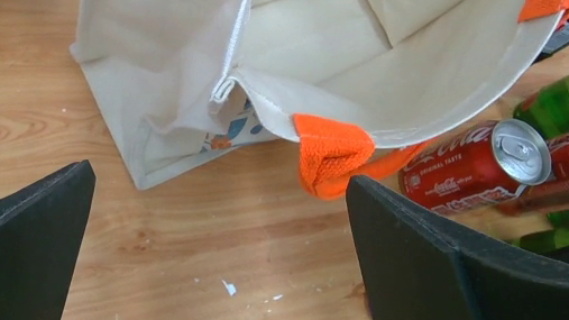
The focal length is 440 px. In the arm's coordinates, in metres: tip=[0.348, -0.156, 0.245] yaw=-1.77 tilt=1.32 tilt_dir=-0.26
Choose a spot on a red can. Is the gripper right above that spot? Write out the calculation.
Red can: at (487, 165)
Spot straight below the gripper: (157, 266)
Offset right in the image ≈ 0.236 m
Offset up in the image ≈ 0.071 m
Image right, in the arm's axes = (cos(yaw), sin(yaw)) = (cos(-1.77), sin(-1.77)) = (-0.198, -0.980)
Image up, in the arm's axes = (-sin(yaw), cos(yaw)) = (0.980, -0.198)
Move = offset right × image right + offset up × image up = 0.236 × (-0.198, -0.980) + 0.071 × (0.980, -0.198) = (0.023, -0.245) m
Goal = tip + move = (0.348, -0.156) + (0.023, -0.245) = (0.371, -0.401) m
Distance to move = √(0.023² + (-0.245)²) = 0.246 m
Lined up (within 0.02 m)? 0.246 ≥ 0.02, so no
